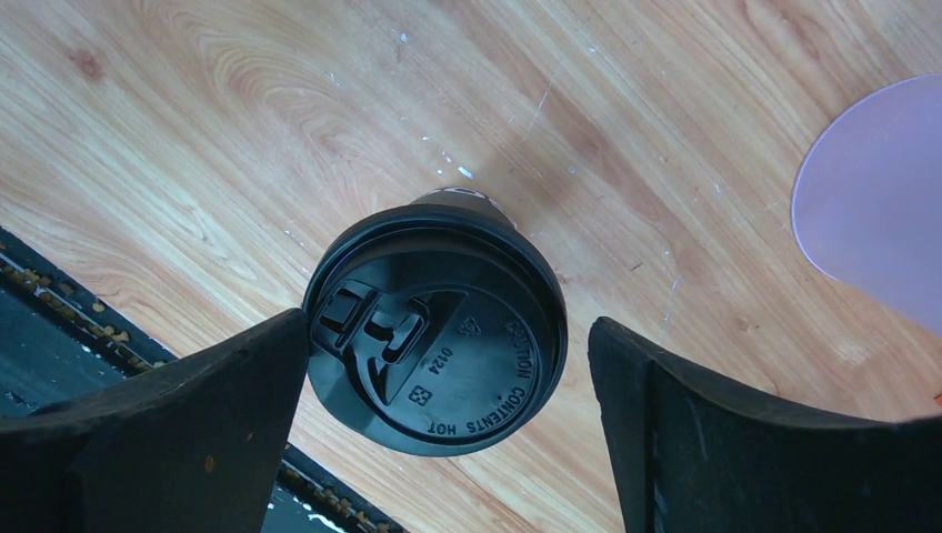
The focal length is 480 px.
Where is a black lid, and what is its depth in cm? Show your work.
Pixel: (433, 300)
Endpoints: (310, 330), (565, 330)
Span in pixels = 565 - 310 = 255 px
Real span ≈ 7.8 cm
Distance from the camera = focal length · real span / span in pixels = 480 · 7.8 / 255 = 14.7 cm
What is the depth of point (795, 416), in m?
0.07
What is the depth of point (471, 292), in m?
0.14
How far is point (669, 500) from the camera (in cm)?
8.8
